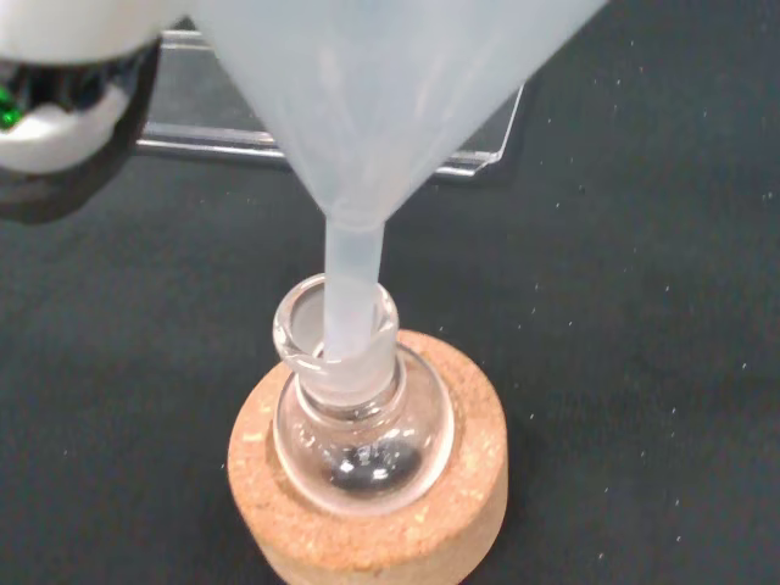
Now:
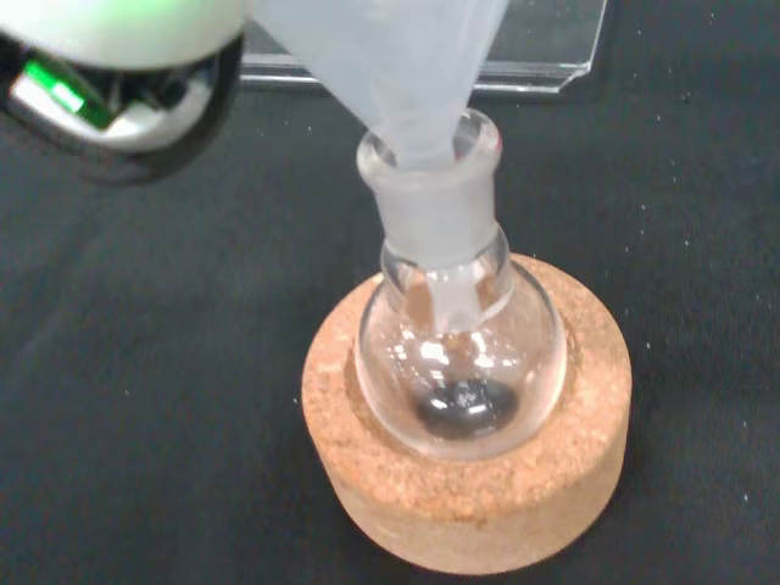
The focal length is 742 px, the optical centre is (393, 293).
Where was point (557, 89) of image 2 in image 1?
[472, 173]
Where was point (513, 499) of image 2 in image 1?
[404, 551]
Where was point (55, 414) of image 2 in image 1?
[1, 472]
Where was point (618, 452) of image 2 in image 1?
[496, 508]
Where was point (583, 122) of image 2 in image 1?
[490, 208]
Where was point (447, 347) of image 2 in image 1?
[352, 423]
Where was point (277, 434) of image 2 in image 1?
[206, 492]
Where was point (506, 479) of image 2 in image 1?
[399, 534]
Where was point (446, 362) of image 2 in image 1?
[351, 435]
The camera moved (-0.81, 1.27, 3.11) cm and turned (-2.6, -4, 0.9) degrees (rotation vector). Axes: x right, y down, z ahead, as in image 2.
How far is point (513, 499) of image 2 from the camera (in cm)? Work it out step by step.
Same point in image 1: (404, 551)
Lens distortion: small
Without the rotation = (404, 551) rotated by (2.6, 4, -0.9) degrees = (459, 514)
Shift in x = 459 - 513 = -54 px
Pixels from centre = 459 - 393 = 66 px
Depth = (focal length × move right - pixels from centre × move ahead) / shift = (742 × (-0.81) - 66 × 3.11) / (-54) = (-601.02 - 205.26) / (-54) = -806.28 / (-54) = 14.9 cm
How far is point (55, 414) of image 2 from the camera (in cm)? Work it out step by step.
Same point in image 1: (1, 472)
Lens distortion: small
Without the rotation = (1, 472) rotated by (2.6, 4, -0.9) degrees = (71, 437)
Shift in y = 437 - 414 = 23 px
Pixels from centre = 437 - 293 = 144 px
Depth = (focal length × move down - pixels from centre × move ahead) / shift = (742 × 1.27 - 144 × 3.11) / 23 = (942.34 - 447.84) / 23 = 494.5 / 23 = 21.5 cm
